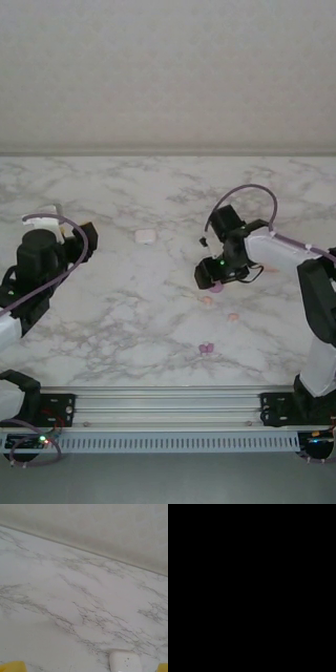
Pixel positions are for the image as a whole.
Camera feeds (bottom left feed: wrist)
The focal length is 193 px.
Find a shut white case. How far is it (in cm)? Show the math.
Position in the image: (125, 663)
Edges: (109, 663), (141, 663)
Size in pixels = 141 - 109 = 32 px
Physical size ~ 5.7 cm
Distance from the camera = focal length * physical size / size in pixels = 193 * 5.7 / 32 = 34.4 cm
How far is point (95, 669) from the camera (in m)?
0.32
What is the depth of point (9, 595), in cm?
34.5
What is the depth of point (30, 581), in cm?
38.4
